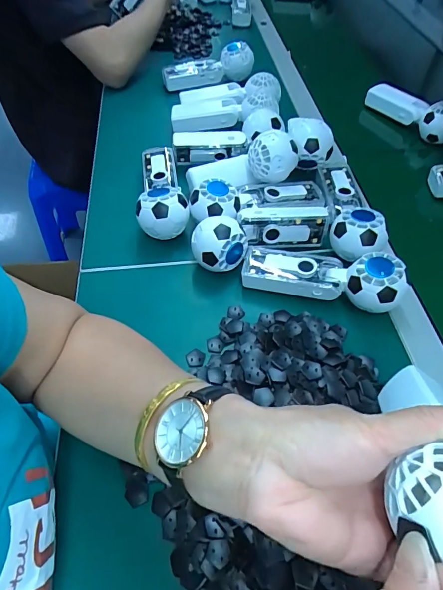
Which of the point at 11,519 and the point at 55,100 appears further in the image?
the point at 55,100

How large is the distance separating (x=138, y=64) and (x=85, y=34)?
0.10 meters

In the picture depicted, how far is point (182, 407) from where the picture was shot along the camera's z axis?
19.8 cm

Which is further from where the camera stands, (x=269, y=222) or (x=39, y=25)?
(x=39, y=25)

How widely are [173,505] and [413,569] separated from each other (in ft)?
0.63

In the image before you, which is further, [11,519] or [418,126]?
[418,126]

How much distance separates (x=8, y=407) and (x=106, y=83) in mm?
666

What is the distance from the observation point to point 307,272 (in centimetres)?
39.8

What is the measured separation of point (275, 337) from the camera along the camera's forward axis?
1.199 ft

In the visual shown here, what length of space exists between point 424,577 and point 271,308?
0.28 m

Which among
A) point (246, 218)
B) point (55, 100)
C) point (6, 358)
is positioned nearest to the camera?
point (6, 358)

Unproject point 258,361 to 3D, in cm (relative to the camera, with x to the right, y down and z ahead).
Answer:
(3.5, 6.2, 34.2)

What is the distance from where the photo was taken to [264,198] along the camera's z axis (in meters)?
0.47

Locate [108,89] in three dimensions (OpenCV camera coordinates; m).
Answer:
(-0.217, -0.392, 0.698)

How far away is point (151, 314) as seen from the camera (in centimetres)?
45.1

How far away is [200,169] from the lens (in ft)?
1.61

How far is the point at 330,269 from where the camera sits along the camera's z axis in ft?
1.33

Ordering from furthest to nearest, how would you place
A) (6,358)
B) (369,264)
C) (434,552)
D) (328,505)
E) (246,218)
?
(246,218) → (369,264) → (6,358) → (328,505) → (434,552)

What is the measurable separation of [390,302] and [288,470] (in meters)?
0.26

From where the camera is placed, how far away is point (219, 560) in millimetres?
266

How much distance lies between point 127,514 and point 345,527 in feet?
0.63

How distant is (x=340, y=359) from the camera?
36.0 centimetres

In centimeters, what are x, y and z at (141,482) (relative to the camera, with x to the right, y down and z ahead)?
(-6.6, 15.6, 30.4)
